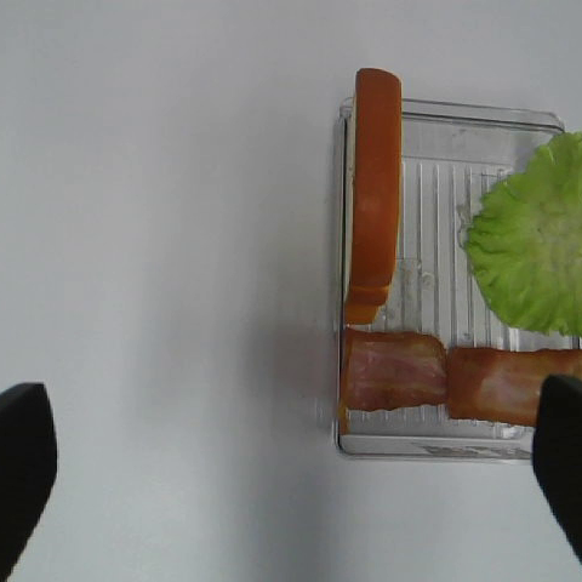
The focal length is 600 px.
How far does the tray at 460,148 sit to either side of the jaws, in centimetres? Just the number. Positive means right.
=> +10.9
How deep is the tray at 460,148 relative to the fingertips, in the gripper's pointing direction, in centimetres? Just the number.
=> 28.0
